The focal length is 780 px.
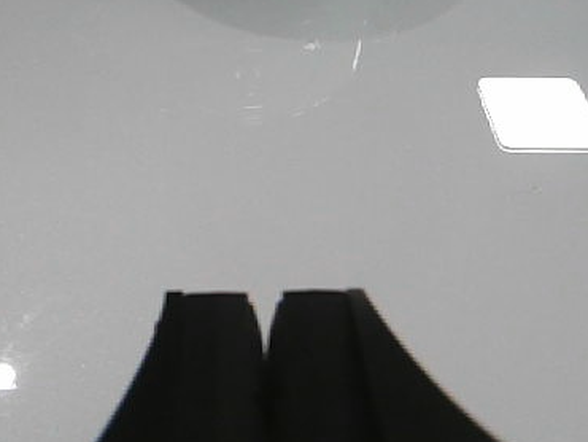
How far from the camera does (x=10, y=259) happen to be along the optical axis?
1.234 feet

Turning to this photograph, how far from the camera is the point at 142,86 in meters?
0.470

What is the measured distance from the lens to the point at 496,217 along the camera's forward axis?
419 millimetres

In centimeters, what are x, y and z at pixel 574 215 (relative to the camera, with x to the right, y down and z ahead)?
(14.8, -0.4, 42.5)

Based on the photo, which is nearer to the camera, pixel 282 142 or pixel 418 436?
pixel 418 436

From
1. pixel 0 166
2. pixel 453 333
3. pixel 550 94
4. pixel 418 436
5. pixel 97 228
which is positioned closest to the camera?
pixel 418 436

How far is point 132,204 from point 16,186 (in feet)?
0.207

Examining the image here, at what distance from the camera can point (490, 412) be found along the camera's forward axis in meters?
0.343

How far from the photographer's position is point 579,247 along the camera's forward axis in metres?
0.409

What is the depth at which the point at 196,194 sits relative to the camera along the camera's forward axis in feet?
1.352

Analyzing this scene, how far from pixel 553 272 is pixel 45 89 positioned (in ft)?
0.998

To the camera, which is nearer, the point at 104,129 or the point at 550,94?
the point at 104,129

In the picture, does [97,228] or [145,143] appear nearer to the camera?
[97,228]

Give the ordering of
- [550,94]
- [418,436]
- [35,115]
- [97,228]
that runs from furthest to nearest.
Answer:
1. [550,94]
2. [35,115]
3. [97,228]
4. [418,436]

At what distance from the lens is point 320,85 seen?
0.483m

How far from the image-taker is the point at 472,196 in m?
0.427

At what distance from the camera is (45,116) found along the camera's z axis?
447 mm

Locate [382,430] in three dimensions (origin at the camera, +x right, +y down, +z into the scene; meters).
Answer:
(0.010, 0.023, 0.089)

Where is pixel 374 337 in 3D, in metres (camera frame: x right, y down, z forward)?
(0.011, 0.015, 0.107)

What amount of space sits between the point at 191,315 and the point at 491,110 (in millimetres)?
400

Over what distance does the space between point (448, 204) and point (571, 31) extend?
0.207 m

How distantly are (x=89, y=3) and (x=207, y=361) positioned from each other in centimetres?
48.3

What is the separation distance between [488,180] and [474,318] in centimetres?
9.5
